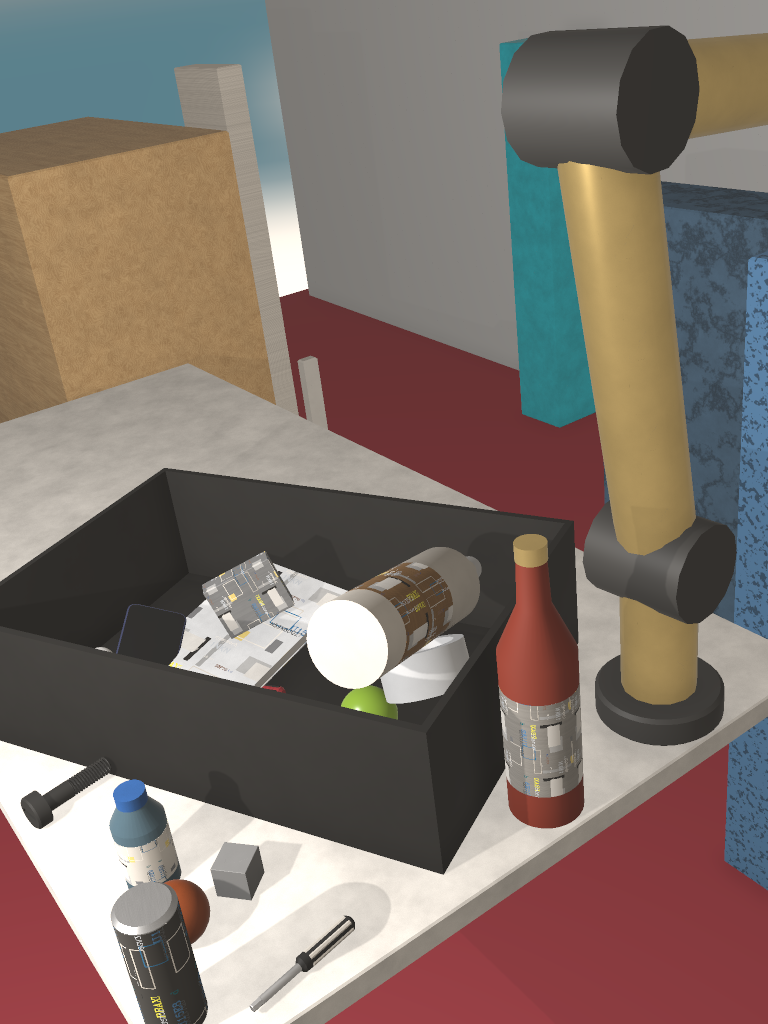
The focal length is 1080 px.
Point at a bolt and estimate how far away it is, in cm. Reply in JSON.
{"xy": [61, 793], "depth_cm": 114.3}
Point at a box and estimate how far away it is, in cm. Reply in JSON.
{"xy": [248, 595], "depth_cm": 130.7}
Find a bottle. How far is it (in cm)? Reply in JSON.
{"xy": [540, 698], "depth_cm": 97.9}
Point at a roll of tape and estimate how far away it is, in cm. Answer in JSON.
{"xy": [426, 671], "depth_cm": 110.9}
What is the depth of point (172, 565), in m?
1.546
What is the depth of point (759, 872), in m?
2.059
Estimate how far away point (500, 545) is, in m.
1.297
